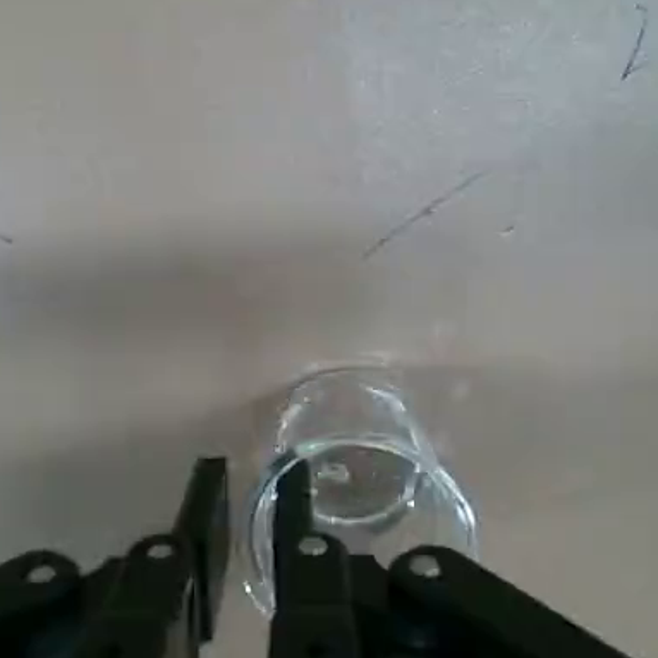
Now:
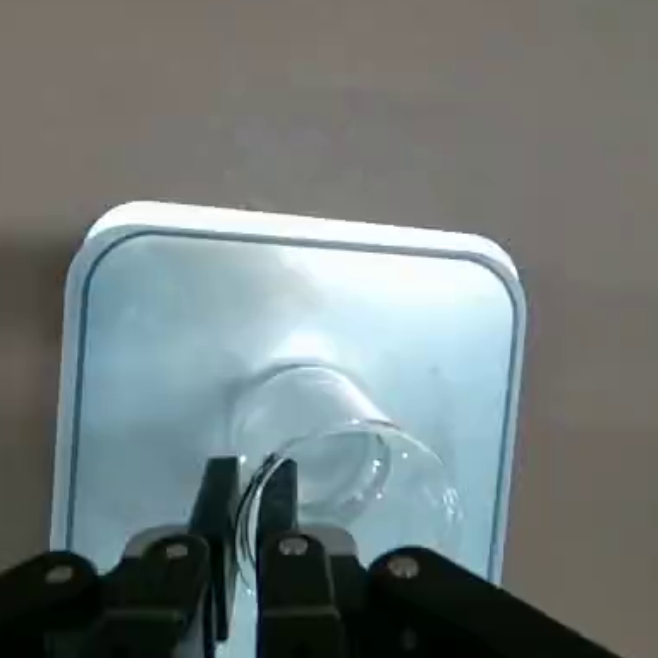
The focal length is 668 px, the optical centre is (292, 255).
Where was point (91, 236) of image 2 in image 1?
out of view
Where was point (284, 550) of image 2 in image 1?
on the gripper
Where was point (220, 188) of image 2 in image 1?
out of view
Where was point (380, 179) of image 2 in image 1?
out of view
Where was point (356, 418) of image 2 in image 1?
moved
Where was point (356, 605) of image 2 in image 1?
on the gripper
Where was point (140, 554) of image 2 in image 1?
on the gripper
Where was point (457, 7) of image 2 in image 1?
out of view
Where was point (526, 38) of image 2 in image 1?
out of view
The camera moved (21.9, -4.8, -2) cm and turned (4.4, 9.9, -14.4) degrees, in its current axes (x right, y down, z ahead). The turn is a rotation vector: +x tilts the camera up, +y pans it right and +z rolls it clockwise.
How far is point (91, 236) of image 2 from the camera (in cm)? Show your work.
In image 1: out of view, so can't triangulate
Depth ≈ 20.4 cm
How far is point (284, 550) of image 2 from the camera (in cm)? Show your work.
In image 1: it moves with the camera, so can't triangulate
Depth ≈ 10.8 cm
